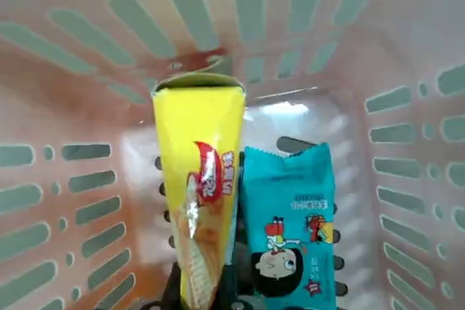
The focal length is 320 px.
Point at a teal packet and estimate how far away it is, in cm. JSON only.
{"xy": [286, 192], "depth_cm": 17.6}
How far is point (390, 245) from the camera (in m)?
0.177
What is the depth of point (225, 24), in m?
0.102
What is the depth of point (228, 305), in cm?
11.2
